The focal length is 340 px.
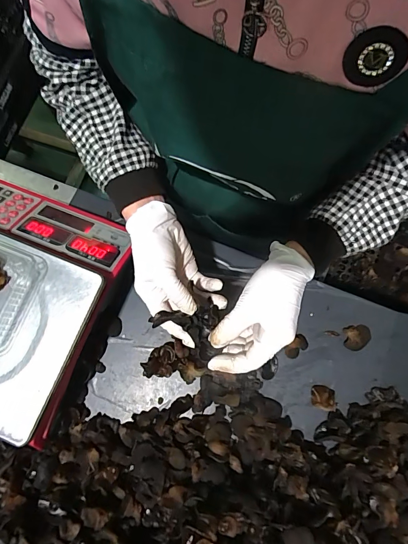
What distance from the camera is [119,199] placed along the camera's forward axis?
15.38 inches

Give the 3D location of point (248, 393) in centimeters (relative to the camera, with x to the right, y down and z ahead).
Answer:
(6.3, 17.2, 48.0)

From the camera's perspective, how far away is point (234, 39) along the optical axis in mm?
206

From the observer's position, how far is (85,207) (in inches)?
22.19

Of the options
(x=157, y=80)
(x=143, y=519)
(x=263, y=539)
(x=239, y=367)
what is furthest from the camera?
(x=143, y=519)

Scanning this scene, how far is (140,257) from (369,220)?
246 mm

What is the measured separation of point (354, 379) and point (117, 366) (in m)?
0.35

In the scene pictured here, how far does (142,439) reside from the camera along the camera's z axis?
0.45 metres

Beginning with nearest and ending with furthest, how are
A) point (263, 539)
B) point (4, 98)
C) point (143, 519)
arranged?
point (263, 539) → point (143, 519) → point (4, 98)

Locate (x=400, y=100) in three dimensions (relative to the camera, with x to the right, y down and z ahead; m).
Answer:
(0.121, -0.106, 0.209)

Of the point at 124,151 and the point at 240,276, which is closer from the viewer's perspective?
the point at 124,151

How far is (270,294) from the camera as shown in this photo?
34.5 cm

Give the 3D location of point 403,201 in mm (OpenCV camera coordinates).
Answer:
(199, -71, 338)

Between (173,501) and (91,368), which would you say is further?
(91,368)

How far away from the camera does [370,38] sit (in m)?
0.19

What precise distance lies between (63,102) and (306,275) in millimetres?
323

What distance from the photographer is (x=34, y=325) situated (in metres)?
0.42

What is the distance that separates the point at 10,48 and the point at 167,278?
698 mm

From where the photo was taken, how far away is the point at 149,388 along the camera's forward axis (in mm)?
500

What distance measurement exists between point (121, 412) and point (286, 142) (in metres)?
0.43

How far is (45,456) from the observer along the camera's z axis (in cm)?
44.3

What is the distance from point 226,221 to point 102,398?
31.3 centimetres

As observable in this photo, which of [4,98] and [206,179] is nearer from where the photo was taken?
[206,179]
